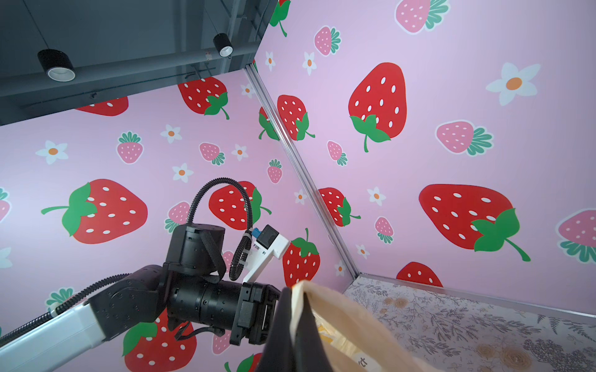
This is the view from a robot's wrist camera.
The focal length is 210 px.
Drawing a vertical divider line midway between the strawberry near [106, 212] and the red fruit near [377, 109], which side of it is the red fruit near [377, 109] on, left or right?
right
Numbering the items starting from the image's left edge, which gets number 1, the red fruit near [377, 109] or the strawberry near [106, 212]?
the strawberry
